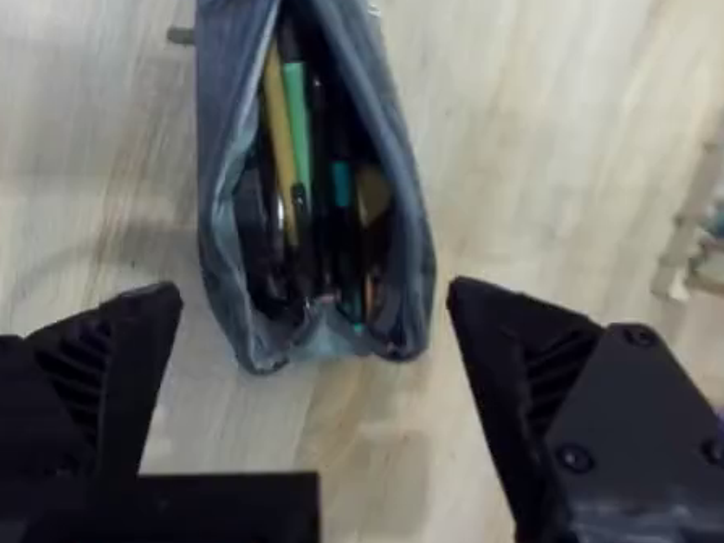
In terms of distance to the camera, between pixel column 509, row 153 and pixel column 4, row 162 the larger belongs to pixel column 509, row 153.
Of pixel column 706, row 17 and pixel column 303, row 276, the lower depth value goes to pixel column 303, row 276.
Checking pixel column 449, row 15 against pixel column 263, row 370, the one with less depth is pixel column 263, row 370.
